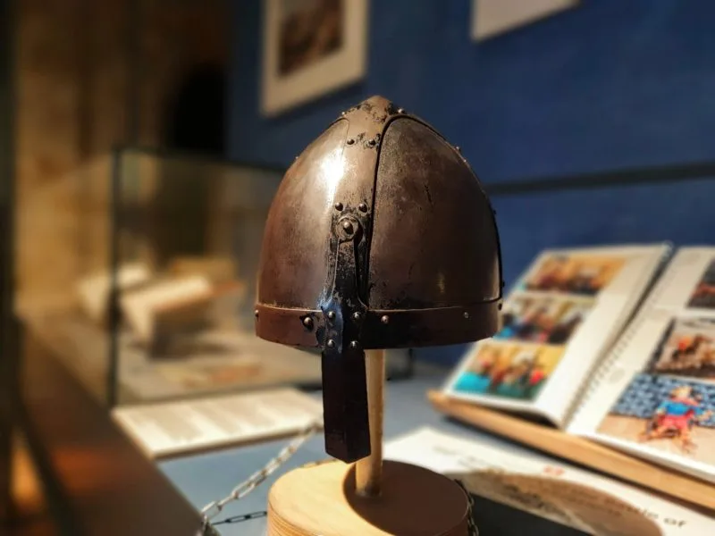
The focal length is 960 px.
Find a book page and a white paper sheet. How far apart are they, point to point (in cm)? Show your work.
Book page: pixel (555, 329), depth: about 104.1 cm
White paper sheet: pixel (217, 421), depth: about 107.0 cm
Difference in the image plane: about 38.6 cm
Depth difference = 107.0 - 104.1 = 2.9 cm
Straight-line distance = sqrt(difference in the image plane^2 + depth difference^2) = sqrt(38.6^2 + 2.9^2) = 38.7 cm
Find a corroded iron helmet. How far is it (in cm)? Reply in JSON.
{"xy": [376, 255], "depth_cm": 73.5}
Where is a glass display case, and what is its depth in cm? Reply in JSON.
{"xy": [163, 280], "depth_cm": 141.0}
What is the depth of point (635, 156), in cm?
111.2
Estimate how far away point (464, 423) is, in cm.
104.4
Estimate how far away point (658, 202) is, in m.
1.096
